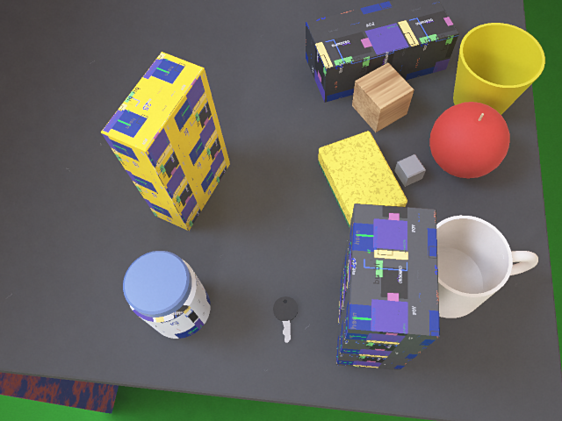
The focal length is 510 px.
straight-line distance the block at <409, 170> to the box at <388, 287>: 23.2 centimeters
the box at <388, 287> depth from viewpoint: 35.3 centimeters
the block at <409, 170> observed depth: 55.4 centimeters
depth to the mug at <473, 263>: 52.5 centimeters
camera-nearest of the point at <394, 114> and the point at <465, 413>: The point at <465, 413>
